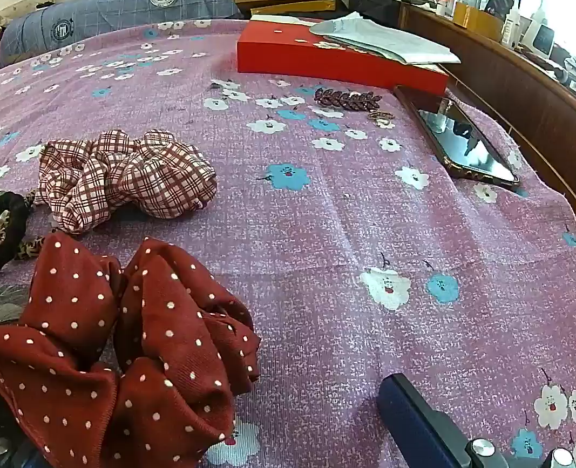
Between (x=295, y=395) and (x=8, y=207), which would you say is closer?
(x=295, y=395)

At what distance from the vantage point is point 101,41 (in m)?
0.45

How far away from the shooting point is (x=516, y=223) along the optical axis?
0.20 m

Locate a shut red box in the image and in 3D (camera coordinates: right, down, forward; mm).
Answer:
(333, 59), at (53, -185, 315)

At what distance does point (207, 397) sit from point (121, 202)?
0.334 feet

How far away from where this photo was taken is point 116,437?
0.06 m

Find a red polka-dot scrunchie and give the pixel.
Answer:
[122,366]

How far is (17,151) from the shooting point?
20.8 centimetres

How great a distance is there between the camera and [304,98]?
28.3 cm

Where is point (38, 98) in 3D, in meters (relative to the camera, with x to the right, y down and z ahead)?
(-0.291, -0.180, 0.294)

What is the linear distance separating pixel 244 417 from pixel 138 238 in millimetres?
98

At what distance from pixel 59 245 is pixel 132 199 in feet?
0.20

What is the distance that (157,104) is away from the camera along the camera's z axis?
259mm

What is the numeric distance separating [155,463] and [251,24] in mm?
480

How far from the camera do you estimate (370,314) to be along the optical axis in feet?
0.44

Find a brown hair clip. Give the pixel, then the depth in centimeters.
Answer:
[346,99], 27.4 centimeters

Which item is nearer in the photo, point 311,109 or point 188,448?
point 188,448

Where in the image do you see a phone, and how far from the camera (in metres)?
[462, 145], 0.250 metres

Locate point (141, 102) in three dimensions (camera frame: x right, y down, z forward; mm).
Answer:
(-127, -124, 264)

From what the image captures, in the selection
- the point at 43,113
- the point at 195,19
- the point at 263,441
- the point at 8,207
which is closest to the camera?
the point at 263,441

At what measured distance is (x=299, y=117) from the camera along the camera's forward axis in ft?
0.83
